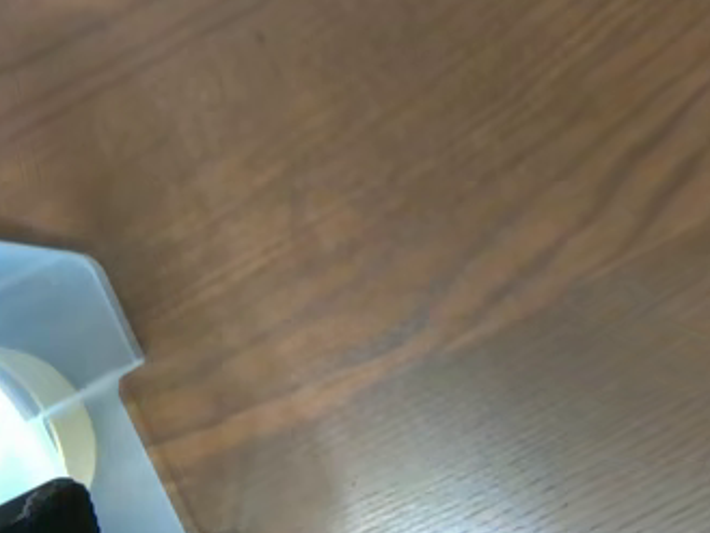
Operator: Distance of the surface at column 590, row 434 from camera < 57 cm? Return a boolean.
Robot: true
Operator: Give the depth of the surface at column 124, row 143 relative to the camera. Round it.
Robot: The camera is 36 cm from the surface at column 124, row 143.
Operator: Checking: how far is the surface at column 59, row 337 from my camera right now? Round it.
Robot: Somewhere near 37 cm.
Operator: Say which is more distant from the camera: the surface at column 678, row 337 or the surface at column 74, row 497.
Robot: The surface at column 678, row 337 is more distant.
